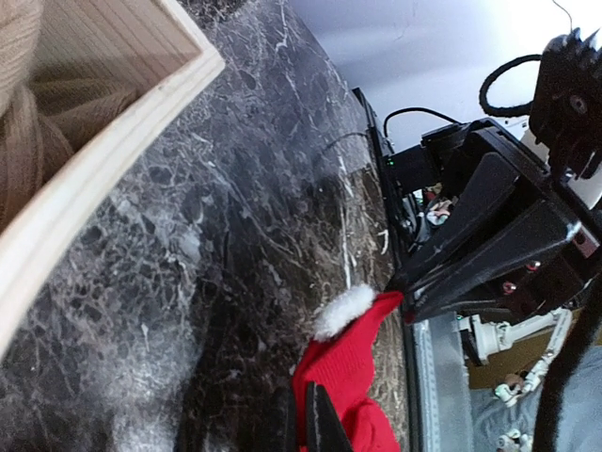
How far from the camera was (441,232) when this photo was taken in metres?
0.116

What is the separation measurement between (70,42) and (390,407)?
0.286 metres

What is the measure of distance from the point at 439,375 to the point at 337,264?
11.74 inches

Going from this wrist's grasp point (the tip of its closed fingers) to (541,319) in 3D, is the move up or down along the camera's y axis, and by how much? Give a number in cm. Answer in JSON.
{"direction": "down", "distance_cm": 24.9}

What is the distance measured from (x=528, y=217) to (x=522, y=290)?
0.053 metres

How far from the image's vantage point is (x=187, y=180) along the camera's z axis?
12.6 cm

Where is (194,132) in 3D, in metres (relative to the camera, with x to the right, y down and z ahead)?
(-0.045, -0.043, 0.138)

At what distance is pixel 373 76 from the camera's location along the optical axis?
1.784 feet

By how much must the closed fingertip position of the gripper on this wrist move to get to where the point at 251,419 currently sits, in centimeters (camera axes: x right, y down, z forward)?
(-1.8, 2.2, 1.9)

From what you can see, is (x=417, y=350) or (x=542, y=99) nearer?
(x=542, y=99)

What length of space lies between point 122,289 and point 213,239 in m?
0.048

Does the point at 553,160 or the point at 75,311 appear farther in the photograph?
the point at 553,160

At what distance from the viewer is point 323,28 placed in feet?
1.550

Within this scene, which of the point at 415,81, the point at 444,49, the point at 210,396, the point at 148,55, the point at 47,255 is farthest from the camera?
the point at 415,81

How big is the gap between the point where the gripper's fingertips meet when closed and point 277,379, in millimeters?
44

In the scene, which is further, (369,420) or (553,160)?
(369,420)

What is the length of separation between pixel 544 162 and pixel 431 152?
0.289 meters

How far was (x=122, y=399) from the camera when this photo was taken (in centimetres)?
7.3

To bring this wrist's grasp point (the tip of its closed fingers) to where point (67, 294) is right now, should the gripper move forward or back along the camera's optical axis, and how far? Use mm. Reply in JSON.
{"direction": "back", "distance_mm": 20}

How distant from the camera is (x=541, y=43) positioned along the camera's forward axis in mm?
435

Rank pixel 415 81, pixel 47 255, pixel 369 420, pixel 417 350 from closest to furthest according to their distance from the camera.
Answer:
pixel 47 255 → pixel 369 420 → pixel 417 350 → pixel 415 81

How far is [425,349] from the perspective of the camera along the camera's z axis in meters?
0.346

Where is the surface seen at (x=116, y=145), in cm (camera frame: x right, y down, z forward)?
(-2.5, -1.1, 3.9)

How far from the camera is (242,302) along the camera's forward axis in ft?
0.425

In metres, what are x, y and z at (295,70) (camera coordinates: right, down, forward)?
(0.003, -0.154, 0.292)

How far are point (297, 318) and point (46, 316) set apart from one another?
118 millimetres

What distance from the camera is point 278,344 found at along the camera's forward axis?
140 millimetres
